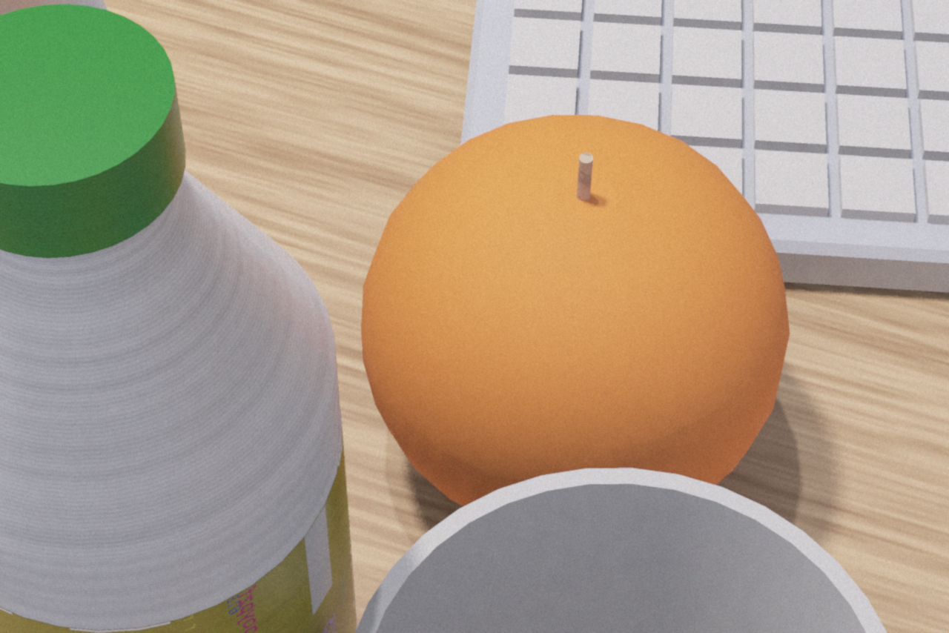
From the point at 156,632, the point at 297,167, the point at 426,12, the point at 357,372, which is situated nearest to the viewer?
the point at 156,632

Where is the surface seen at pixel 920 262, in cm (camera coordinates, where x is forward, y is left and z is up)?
(44.9, -9.8, 1.2)

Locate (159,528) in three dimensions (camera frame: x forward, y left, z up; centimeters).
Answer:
(26.8, 4.1, -2.8)

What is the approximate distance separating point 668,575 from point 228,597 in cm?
8.8

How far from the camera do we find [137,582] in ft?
0.899

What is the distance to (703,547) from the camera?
13.19 inches

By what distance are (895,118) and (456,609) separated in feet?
0.625

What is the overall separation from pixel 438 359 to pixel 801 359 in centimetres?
10.8

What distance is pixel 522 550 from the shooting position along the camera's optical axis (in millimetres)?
336

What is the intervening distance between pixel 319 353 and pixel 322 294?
173 millimetres

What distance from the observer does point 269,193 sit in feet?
1.559

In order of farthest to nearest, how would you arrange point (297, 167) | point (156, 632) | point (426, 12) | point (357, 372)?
point (426, 12)
point (297, 167)
point (357, 372)
point (156, 632)

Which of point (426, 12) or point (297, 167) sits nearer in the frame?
point (297, 167)

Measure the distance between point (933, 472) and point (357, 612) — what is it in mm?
124

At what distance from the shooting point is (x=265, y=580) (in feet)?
0.948

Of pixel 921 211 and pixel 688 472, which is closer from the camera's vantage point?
pixel 688 472

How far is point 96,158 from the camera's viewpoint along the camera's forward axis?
238 mm

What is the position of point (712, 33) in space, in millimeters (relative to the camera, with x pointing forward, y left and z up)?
(485, -56, 67)

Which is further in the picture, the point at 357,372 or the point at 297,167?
the point at 297,167

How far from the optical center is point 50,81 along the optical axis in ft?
0.805

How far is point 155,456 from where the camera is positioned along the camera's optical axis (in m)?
0.264

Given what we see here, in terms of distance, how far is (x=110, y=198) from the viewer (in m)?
0.241

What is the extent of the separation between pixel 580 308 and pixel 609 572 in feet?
0.159
